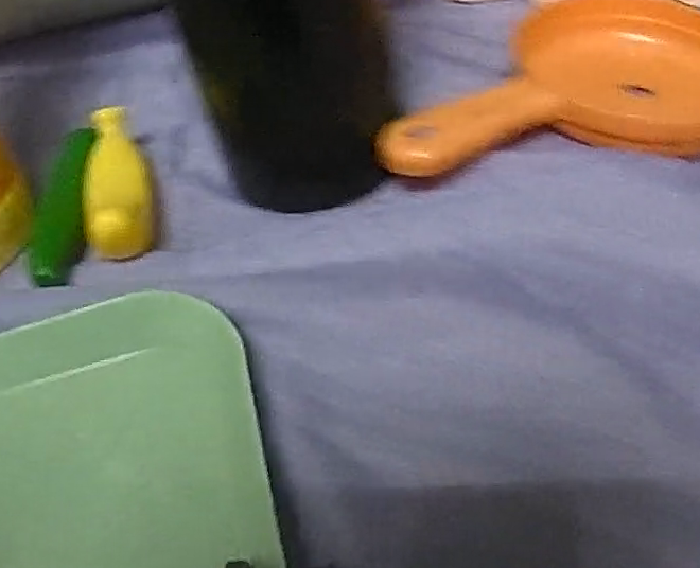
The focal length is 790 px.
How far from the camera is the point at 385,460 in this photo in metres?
0.184

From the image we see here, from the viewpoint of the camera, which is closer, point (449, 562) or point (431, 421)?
point (449, 562)

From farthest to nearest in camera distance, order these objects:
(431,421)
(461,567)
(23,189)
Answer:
1. (23,189)
2. (431,421)
3. (461,567)

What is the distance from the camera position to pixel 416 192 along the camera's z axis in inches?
9.69

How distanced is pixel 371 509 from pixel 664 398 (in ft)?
0.253

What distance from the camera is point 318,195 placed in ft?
0.808

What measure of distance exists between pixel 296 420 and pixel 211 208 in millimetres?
97

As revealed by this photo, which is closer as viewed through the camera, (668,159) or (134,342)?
(134,342)

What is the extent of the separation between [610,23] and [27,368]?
0.801 feet

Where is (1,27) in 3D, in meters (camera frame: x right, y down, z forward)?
(-0.158, -0.125, 0.330)

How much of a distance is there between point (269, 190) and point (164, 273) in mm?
43

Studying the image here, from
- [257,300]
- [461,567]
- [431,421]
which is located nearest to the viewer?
[461,567]

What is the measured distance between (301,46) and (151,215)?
0.249 feet

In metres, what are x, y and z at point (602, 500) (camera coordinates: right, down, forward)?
(0.058, 0.047, 0.168)

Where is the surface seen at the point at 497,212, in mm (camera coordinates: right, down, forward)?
(44, -22, 230)

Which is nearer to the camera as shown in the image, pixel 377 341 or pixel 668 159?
pixel 377 341

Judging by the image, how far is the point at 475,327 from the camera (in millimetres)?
205

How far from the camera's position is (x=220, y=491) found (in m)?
0.170

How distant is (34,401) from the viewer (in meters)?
0.196

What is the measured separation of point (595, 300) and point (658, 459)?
0.161ft

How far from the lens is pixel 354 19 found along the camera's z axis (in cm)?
21.8

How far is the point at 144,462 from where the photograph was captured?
17.8cm

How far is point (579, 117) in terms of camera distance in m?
0.240
